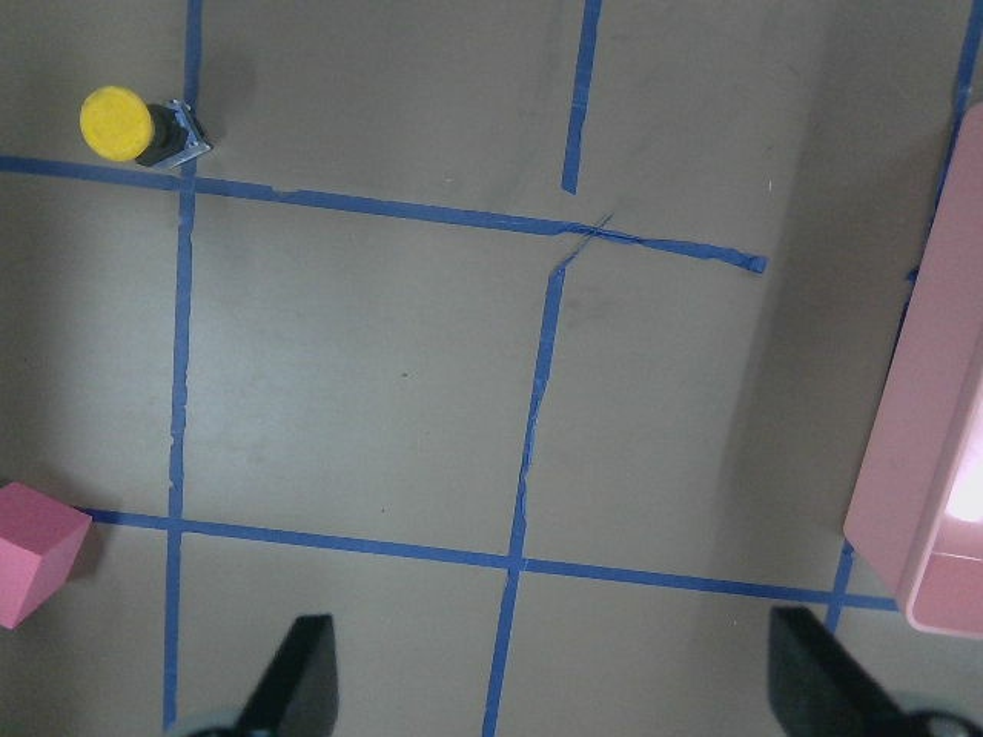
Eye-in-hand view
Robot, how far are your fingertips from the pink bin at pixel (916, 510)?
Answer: 35.6 cm
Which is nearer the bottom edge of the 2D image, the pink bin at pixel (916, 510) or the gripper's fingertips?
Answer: the gripper's fingertips
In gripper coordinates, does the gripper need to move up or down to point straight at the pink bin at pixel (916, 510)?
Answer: down
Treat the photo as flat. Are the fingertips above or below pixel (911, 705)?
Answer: above
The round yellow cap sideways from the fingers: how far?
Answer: 21.4 cm left
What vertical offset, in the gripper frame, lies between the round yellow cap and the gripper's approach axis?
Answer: 16.5 cm up
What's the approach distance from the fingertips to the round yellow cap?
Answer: 23.6 cm
